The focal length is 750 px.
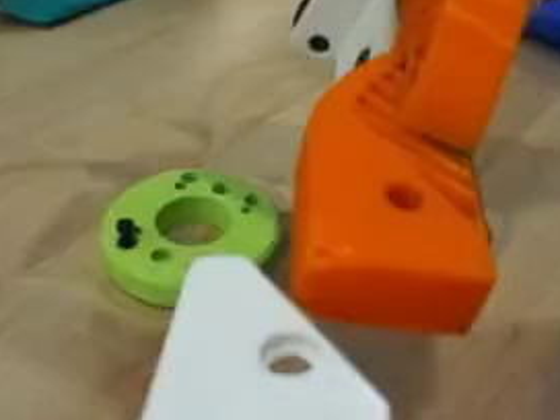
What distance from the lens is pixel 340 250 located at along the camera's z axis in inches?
5.72

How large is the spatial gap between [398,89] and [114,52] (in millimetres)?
413

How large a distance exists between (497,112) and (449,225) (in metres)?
0.397

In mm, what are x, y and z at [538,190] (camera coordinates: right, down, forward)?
(164, -12, 459)

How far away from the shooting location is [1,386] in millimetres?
342

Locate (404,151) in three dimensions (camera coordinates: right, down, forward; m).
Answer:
(0.029, -0.014, 0.171)

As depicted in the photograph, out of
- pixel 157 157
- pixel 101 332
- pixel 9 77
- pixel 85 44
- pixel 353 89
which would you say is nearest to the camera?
pixel 353 89

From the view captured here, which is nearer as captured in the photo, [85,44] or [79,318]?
[79,318]

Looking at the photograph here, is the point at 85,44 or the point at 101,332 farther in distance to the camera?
the point at 85,44

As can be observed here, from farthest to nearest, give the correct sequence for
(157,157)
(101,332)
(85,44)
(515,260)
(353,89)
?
(85,44) > (157,157) > (515,260) > (101,332) > (353,89)

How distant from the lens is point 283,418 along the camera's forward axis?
0.100m

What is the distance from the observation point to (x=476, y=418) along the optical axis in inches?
13.08

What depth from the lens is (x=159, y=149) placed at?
1.554 ft

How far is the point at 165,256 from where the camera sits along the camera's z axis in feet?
1.245

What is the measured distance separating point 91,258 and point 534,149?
0.290 metres

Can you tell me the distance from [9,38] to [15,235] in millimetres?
215

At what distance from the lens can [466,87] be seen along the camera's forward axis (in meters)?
0.170

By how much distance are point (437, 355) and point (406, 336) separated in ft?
0.058

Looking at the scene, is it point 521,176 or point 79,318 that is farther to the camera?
point 521,176

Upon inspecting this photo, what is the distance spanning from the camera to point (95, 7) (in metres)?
0.610

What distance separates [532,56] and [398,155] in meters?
0.471

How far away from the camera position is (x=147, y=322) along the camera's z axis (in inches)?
14.55

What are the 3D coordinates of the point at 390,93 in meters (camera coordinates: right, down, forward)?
(0.028, -0.030, 0.187)
